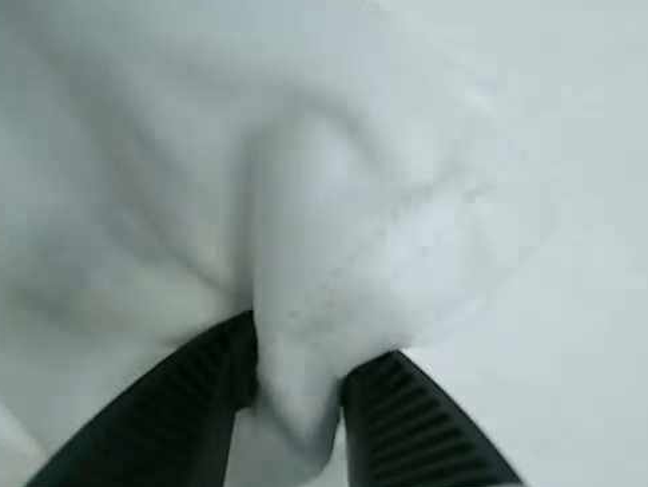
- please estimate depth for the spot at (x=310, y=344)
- 13.3 centimeters
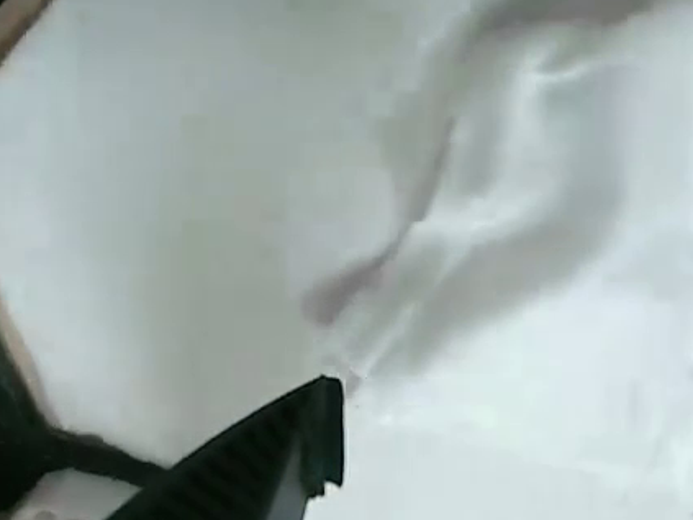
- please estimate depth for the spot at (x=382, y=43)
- 17.7 centimeters
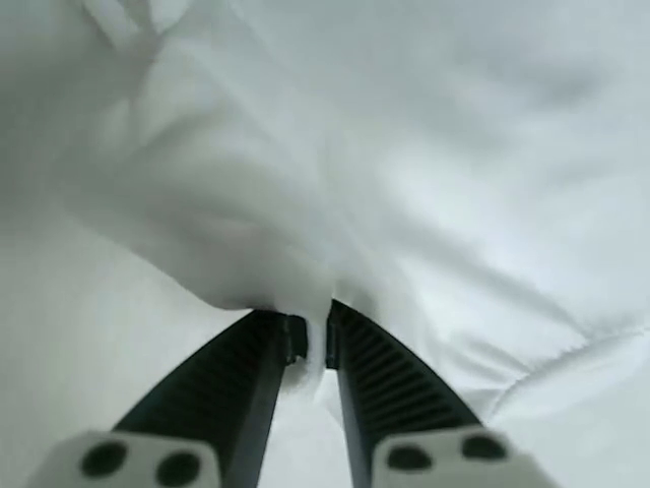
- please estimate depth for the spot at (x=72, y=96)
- 14.1 centimeters
